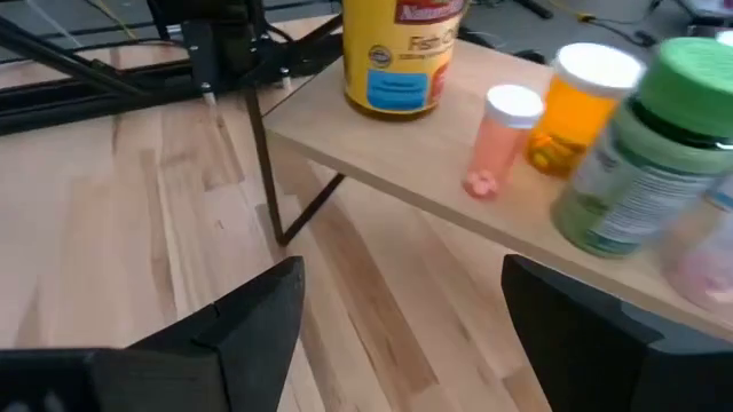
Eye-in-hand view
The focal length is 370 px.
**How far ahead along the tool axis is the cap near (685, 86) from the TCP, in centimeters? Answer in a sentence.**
The along-axis distance from the fingertips to the cap near (685, 86) works out to 5.1 cm.

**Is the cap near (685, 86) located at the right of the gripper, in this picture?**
yes

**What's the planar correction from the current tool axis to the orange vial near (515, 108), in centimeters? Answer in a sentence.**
To line the gripper up with the orange vial near (515, 108) in its own frame, it should move 5.9 cm right and 3.7 cm up.

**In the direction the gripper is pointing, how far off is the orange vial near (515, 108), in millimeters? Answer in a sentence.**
Ignoring sideways offset, the orange vial near (515, 108) is ahead of the fingertips along the gripper's pointing direction by 93 mm.

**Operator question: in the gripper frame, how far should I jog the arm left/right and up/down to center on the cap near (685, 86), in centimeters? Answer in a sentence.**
The sideways and vertical offset from the gripper's axis to the cap near (685, 86) is 10.6 cm right and 4.9 cm up.

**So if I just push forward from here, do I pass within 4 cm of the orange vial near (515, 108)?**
no

